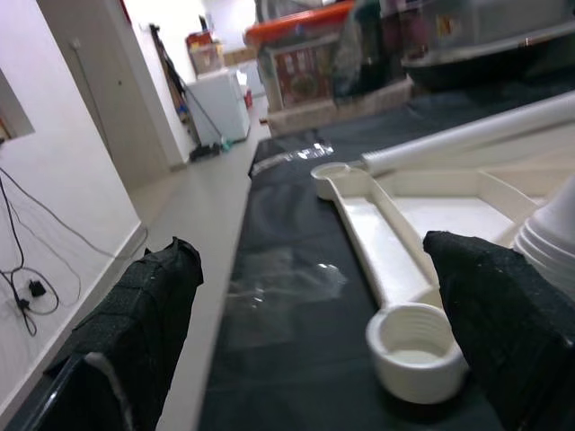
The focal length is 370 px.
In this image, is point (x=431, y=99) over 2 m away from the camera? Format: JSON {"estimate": false}
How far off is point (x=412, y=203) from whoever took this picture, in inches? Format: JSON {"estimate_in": 17.5}
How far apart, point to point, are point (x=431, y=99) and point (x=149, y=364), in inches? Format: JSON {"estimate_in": 37.5}
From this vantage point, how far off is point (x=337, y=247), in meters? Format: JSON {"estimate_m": 0.405}
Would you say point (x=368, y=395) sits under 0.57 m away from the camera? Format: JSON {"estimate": true}
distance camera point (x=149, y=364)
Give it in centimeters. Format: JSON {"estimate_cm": 7.3}
